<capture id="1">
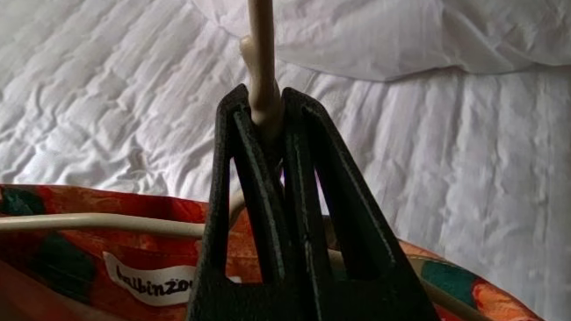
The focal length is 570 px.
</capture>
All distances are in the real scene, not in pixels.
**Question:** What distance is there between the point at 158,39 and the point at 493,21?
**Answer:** About 23.4 inches.

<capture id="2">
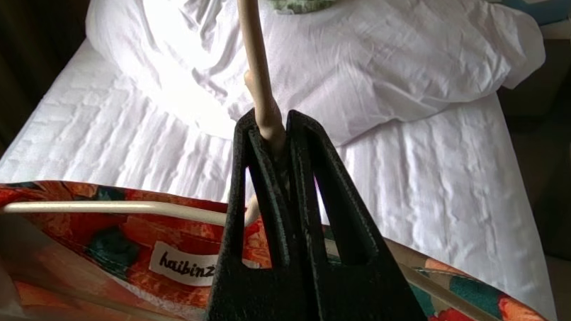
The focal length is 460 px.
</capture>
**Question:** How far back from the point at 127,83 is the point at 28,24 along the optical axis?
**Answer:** About 22.9 inches.

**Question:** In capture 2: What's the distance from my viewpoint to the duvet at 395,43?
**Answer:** About 37.3 inches.

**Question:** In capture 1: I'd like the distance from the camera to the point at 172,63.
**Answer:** About 39.9 inches.

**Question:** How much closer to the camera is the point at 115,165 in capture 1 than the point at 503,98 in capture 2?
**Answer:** 34.2 inches.

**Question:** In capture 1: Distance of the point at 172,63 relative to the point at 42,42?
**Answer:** About 9.9 inches.

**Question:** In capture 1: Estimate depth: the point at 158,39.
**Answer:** About 41.4 inches.

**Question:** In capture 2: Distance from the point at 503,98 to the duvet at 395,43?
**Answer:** About 37.8 inches.

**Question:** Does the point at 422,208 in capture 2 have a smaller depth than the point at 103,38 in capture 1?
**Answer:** Yes.

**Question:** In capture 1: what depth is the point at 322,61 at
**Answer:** About 39.8 inches.

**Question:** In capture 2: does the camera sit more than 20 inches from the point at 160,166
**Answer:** Yes.

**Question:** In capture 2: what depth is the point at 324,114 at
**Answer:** About 37.8 inches.

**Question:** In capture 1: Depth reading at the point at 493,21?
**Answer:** About 38.0 inches.

